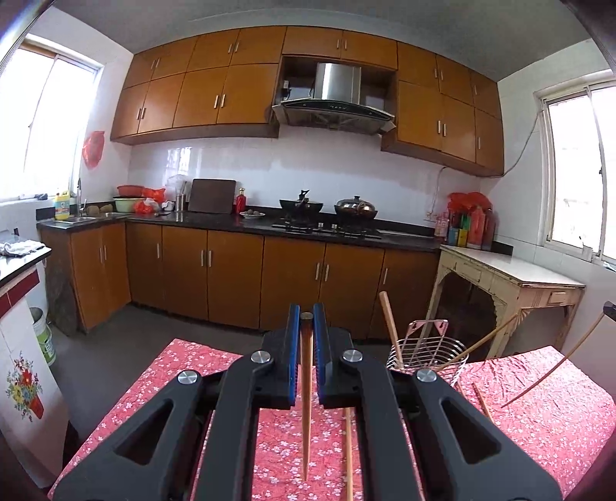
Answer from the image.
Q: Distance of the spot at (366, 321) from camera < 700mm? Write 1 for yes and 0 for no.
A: 0
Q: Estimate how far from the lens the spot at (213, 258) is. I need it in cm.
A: 145cm
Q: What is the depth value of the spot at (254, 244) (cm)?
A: 142cm
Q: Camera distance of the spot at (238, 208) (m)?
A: 1.85m
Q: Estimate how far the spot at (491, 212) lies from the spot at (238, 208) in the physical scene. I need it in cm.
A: 216cm
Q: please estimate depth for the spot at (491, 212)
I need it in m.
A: 1.59m
